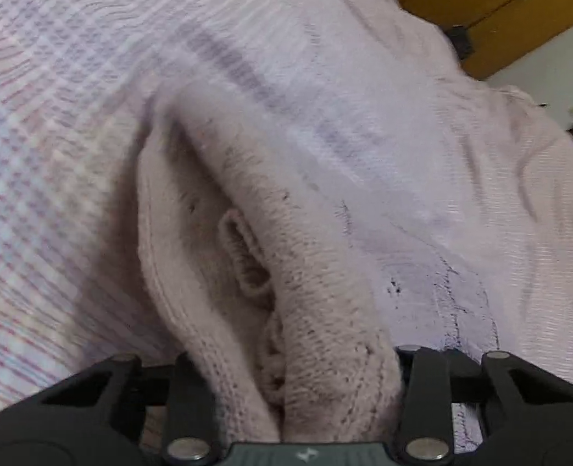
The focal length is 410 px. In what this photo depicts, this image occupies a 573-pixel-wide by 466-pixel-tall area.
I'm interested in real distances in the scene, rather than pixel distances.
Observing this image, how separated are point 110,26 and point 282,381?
0.22 meters

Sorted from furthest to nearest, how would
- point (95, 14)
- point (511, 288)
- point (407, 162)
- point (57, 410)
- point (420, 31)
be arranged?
point (420, 31), point (511, 288), point (407, 162), point (95, 14), point (57, 410)

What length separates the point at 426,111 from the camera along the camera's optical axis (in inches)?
28.86

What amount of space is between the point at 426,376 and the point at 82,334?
0.392 ft

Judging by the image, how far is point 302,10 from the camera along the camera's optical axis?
47.8cm

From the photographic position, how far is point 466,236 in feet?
1.73

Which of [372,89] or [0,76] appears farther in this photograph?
[372,89]

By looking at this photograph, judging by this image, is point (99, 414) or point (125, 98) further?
point (125, 98)

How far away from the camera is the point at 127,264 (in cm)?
16.4

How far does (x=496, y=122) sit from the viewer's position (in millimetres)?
1183

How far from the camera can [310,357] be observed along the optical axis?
3.63 inches

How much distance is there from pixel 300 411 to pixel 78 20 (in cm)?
22.4

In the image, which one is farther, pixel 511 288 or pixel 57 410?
pixel 511 288

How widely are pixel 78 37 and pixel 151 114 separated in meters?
0.06

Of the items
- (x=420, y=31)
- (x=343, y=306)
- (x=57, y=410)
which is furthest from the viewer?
(x=420, y=31)

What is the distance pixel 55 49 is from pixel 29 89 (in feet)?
0.11

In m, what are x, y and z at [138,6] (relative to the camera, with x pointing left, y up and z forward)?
(0.098, 0.146, 0.224)

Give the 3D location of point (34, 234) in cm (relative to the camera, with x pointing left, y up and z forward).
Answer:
(9.7, 0.0, 13.6)

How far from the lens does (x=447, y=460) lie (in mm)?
56

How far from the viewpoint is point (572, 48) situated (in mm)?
2138

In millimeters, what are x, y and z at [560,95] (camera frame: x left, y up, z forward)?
(-1738, 894, 2085)

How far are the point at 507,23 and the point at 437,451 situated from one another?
3.16 metres

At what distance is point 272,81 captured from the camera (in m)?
0.32
